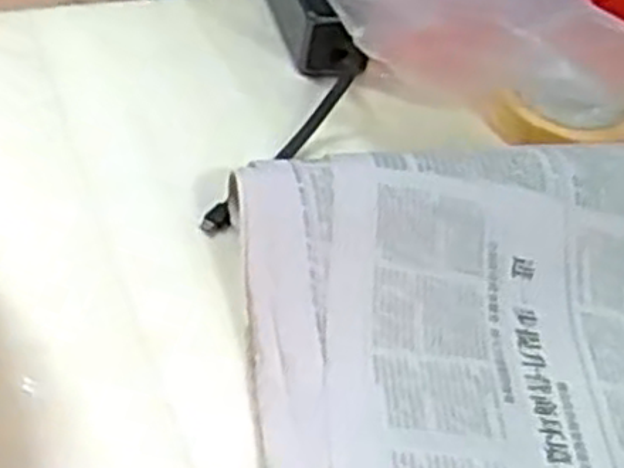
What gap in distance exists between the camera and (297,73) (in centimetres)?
71.4

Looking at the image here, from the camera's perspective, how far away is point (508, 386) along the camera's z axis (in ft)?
1.695

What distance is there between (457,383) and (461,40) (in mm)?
227

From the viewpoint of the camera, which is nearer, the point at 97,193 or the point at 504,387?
the point at 504,387

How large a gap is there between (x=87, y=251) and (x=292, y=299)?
4.74 inches

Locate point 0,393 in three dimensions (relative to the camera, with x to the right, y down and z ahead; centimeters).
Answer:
(-15.1, 7.8, 47.0)

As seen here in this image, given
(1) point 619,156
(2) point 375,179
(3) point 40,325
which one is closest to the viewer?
(3) point 40,325

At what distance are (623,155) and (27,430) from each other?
398 mm

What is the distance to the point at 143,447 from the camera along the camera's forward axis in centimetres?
45.1

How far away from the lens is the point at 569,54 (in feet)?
2.072

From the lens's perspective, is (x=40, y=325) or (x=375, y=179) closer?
(x=40, y=325)

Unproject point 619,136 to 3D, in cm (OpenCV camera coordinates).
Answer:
(20.2, -6.4, 68.0)

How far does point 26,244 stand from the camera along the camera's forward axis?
1.786 ft

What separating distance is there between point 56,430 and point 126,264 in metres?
0.115

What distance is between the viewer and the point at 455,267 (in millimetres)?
553

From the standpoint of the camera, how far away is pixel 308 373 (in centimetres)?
49.6

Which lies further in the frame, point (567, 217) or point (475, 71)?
point (475, 71)

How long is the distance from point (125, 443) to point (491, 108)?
0.346m

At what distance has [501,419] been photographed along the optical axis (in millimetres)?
499

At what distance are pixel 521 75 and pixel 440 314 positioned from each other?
17.7 centimetres

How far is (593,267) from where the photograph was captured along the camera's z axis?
0.576m

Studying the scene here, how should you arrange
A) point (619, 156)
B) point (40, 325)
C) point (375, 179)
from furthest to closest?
point (619, 156), point (375, 179), point (40, 325)

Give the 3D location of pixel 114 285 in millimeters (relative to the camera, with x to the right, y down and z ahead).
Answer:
(-106, 28, 525)
